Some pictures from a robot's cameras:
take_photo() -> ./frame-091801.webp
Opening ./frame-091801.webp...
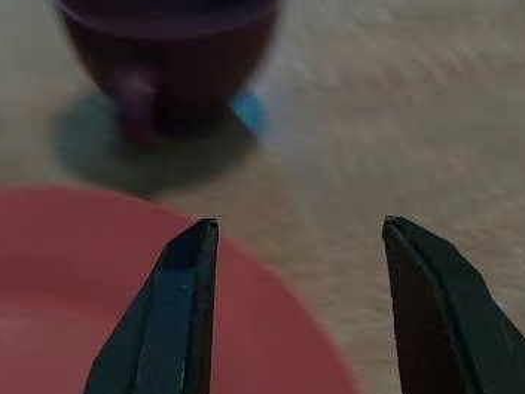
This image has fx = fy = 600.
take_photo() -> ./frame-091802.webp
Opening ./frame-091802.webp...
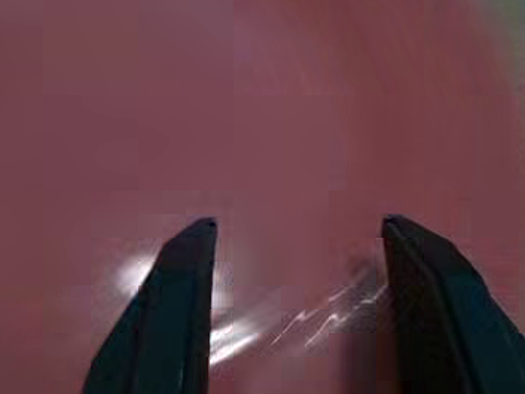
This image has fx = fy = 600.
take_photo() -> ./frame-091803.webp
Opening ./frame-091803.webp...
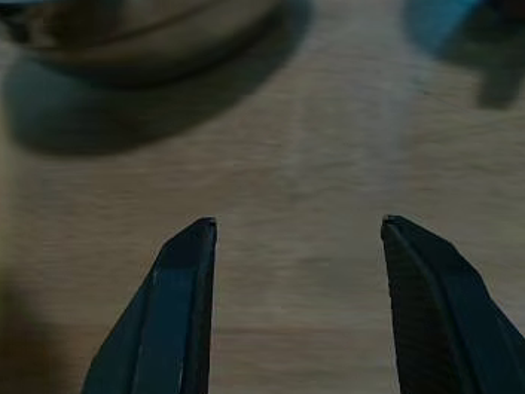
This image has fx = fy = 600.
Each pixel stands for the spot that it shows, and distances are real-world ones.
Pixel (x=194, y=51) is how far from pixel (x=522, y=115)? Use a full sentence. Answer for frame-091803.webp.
From pixel (x=522, y=115) to pixel (x=194, y=51) it is 136 mm.
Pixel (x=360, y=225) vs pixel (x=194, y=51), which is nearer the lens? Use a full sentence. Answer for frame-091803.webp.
For pixel (x=360, y=225) versus pixel (x=194, y=51), closer to the camera is pixel (x=360, y=225).
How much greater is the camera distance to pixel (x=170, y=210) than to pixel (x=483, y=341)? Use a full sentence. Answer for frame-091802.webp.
The extra depth of pixel (x=170, y=210) over pixel (x=483, y=341) is 43 mm.
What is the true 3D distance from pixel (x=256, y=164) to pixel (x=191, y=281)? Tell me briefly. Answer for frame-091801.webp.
Straight-line distance, pixel (x=256, y=164) to pixel (x=191, y=281): 163 mm.
